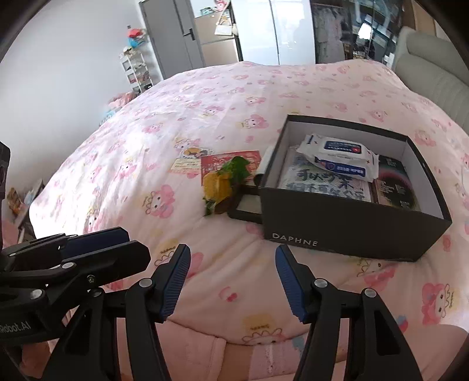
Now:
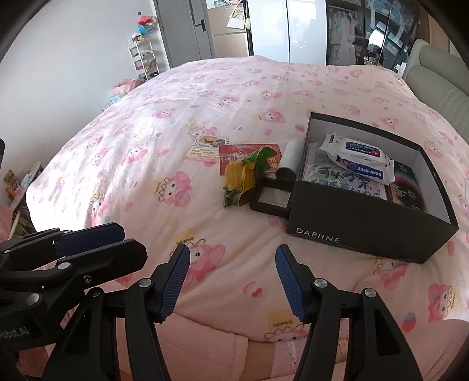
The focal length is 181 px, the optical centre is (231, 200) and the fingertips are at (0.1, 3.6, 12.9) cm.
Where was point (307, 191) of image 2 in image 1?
[275, 197]
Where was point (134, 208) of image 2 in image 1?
[125, 221]
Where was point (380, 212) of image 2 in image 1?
[360, 213]
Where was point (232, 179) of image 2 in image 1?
[208, 189]
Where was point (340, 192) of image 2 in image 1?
[313, 195]
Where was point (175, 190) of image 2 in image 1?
[160, 202]
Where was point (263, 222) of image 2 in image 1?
[241, 229]
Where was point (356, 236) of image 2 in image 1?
[334, 239]
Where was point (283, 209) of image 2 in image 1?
[259, 215]
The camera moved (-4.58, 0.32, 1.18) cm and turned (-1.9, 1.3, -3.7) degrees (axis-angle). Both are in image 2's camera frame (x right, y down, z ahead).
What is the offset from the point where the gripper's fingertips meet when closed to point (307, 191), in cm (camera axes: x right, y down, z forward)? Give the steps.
Match in image 1: (275, 197)
Lens distortion: too large to triangulate
Depth by eye ≈ 20.3 cm
Right of the camera ≈ 9.0 cm
Down from the camera ≈ -1.1 cm
From the fingertips = (right, down, depth) − fingertips = (9.0, -1.1, 20.3) − (0.1, 3.6, 12.9) = (8.9, -4.7, 7.4) cm
Between the fingers? no
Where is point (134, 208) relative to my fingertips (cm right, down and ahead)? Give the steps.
Match in image 1: (125, 221)
Lens distortion: too large to triangulate
Depth by eye ≈ 31.8 cm
Right of the camera ≈ -19.0 cm
Down from the camera ≈ 1.4 cm
From the fingertips = (right, down, depth) − fingertips = (-19.0, 1.4, 31.8) − (0.1, 3.6, 12.9) = (-19.1, -2.2, 18.9) cm
Between the fingers? no
